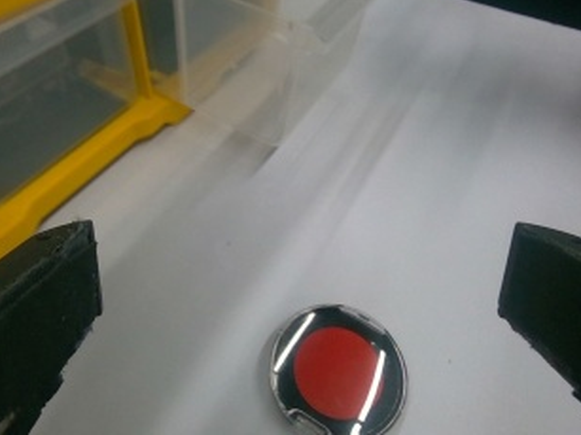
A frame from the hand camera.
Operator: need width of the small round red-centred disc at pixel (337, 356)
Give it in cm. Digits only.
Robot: 3.5
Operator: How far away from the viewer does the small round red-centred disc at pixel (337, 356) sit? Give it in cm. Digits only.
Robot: 18.9
